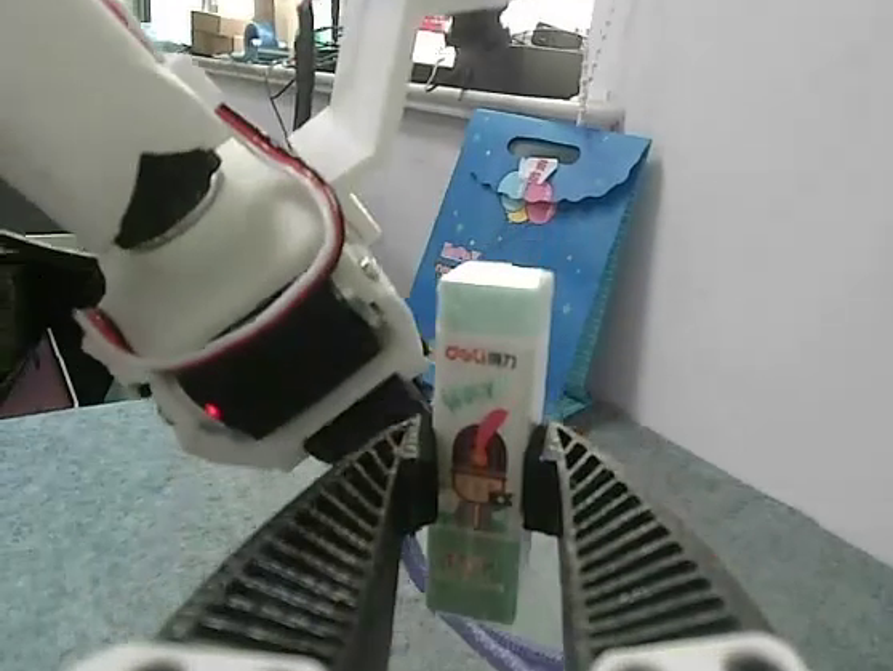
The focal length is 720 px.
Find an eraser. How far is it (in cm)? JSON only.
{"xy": [492, 337], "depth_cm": 12.1}
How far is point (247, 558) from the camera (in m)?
0.09
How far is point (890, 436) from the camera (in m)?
0.50
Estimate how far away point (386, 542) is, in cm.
10.0
